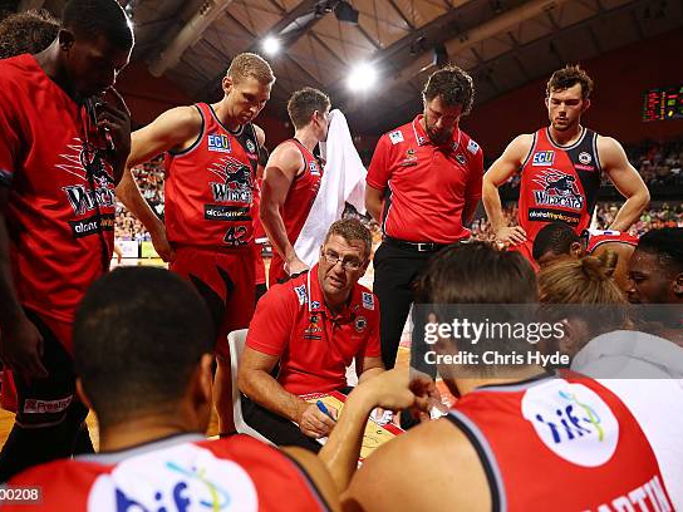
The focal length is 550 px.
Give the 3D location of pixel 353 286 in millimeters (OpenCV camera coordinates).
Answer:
(56, 143, 2582)

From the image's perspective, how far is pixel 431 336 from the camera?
1.27m

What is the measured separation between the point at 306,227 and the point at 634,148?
17847 mm

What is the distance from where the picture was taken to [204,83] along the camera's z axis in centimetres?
2138

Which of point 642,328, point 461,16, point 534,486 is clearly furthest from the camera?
point 461,16

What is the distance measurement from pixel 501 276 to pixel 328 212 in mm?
2592

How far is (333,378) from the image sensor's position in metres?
2.51

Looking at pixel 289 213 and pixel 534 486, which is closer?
pixel 534 486

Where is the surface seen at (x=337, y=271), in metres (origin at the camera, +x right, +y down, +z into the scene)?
(-0.02, 0.07, 2.45)

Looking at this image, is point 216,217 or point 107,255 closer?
point 107,255

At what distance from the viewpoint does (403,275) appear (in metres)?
3.41

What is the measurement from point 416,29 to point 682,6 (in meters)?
7.63

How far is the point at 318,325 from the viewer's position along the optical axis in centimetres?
247

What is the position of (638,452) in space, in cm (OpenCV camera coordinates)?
(59, 39, 110)

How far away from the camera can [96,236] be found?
1851 mm

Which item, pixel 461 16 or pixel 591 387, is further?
pixel 461 16

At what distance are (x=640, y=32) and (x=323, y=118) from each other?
57.0ft

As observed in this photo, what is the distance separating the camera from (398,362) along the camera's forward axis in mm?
5329

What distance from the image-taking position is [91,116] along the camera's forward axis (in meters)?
1.89

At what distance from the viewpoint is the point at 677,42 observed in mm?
16929

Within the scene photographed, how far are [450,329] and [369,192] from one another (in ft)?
8.82

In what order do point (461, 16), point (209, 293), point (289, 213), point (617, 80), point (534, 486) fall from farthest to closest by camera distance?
point (617, 80) → point (461, 16) → point (289, 213) → point (209, 293) → point (534, 486)

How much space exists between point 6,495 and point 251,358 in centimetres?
153
